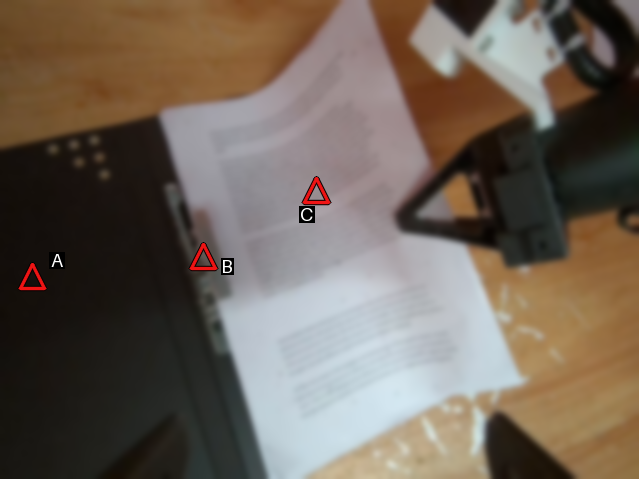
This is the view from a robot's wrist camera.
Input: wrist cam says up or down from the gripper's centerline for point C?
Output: Up
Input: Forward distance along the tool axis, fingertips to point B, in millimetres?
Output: 164 mm
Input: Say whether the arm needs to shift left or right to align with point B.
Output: Left
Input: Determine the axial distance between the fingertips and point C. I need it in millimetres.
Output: 222 mm
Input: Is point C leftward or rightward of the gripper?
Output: Left
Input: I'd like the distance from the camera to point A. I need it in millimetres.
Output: 229 mm
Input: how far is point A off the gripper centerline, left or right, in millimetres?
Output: Left: 223 mm
